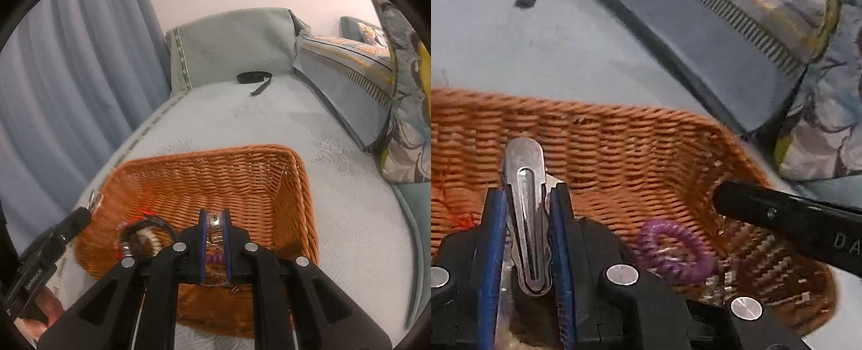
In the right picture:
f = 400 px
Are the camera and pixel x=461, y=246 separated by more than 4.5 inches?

no

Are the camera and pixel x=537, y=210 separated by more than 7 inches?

no

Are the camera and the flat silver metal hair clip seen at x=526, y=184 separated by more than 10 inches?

no

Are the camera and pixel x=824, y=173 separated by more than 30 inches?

no

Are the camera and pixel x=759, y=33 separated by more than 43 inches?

no

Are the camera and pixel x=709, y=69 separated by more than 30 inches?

no

